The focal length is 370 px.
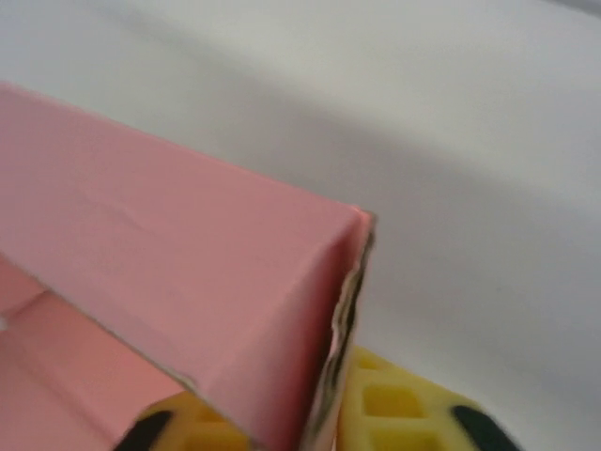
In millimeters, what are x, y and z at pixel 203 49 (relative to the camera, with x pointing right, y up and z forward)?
(-92, 164, 339)

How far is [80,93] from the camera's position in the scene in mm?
332

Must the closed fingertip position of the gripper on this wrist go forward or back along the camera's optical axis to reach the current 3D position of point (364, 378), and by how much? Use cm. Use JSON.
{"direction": "back", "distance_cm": 1.9}

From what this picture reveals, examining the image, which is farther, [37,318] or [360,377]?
[37,318]

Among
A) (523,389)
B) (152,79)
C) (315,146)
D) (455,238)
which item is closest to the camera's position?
(523,389)

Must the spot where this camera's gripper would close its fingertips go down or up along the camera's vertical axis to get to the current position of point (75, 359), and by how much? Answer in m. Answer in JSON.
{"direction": "down", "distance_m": 0.024}

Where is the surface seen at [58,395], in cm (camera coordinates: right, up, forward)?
(-10.6, -7.4, 15.7)

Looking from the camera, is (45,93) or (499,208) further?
(45,93)

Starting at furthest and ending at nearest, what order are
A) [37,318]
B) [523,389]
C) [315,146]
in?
1. [315,146]
2. [523,389]
3. [37,318]

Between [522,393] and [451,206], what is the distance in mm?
122

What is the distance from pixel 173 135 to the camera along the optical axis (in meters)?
0.30

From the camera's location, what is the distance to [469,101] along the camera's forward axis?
0.950ft

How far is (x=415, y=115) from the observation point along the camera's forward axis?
0.950ft

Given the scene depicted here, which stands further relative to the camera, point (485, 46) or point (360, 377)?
point (485, 46)

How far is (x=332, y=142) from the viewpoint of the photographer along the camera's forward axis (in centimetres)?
28.7

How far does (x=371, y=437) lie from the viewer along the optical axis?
0.189 ft

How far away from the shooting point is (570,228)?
0.24 m

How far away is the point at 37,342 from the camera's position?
0.16 metres

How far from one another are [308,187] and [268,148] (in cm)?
4.8

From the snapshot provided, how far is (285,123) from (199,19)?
0.16 meters

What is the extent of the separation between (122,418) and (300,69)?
0.28 meters

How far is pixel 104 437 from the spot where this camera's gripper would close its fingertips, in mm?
115

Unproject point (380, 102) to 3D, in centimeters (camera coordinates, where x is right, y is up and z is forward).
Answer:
(6.4, 9.9, 29.7)

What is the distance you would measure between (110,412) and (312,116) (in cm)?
23.8

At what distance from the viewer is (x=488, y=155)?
27.0 centimetres

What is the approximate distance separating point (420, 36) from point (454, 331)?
251 millimetres

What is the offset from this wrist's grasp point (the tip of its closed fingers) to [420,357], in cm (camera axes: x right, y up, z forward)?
(7.1, -4.5, 12.9)
